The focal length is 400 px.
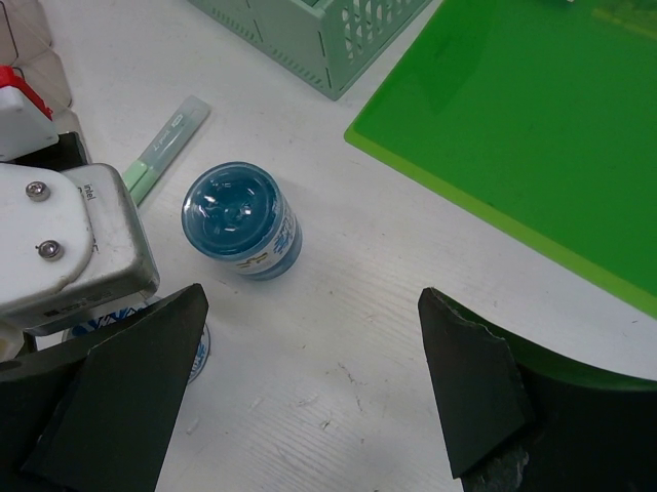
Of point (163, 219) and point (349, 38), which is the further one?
point (163, 219)

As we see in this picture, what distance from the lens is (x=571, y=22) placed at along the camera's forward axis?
1.076ft

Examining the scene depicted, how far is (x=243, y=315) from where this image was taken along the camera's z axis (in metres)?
0.300

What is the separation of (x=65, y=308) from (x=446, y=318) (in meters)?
0.120

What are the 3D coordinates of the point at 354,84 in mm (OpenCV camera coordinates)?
(22, -143, 341)

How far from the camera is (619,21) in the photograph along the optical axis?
32.2 centimetres

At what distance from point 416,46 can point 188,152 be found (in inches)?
8.50

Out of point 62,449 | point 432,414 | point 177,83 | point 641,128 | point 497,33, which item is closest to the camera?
point 62,449

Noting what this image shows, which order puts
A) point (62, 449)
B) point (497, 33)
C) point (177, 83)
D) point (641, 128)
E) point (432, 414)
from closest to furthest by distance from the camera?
1. point (62, 449)
2. point (432, 414)
3. point (641, 128)
4. point (497, 33)
5. point (177, 83)

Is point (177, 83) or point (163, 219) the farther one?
point (177, 83)

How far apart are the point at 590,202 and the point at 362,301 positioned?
0.588 ft

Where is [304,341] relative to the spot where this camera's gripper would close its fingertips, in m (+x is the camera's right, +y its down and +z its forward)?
(-0.011, 0.048, 0.139)

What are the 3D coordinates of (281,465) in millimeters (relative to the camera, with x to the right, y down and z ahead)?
(-32, 144, 268)

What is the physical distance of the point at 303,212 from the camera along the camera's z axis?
0.316 m

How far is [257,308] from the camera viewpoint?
0.984 ft

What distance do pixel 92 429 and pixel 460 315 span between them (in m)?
0.092

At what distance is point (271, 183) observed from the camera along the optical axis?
0.248 meters

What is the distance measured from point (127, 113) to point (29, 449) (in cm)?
36.8

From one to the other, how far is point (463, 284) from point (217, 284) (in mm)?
183

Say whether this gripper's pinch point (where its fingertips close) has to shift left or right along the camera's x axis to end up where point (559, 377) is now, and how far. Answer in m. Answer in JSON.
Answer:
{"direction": "right", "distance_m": 0.046}

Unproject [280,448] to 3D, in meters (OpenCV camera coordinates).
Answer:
(-0.033, 0.134, 0.271)

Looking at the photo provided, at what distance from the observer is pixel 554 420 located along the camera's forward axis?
63mm

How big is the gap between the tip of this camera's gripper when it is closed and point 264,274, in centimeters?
14.2

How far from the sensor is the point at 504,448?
81 mm

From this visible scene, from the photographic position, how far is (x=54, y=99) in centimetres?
35.0

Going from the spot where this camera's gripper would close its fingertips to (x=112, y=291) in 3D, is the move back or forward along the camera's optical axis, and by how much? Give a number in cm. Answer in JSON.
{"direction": "back", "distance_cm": 1.8}
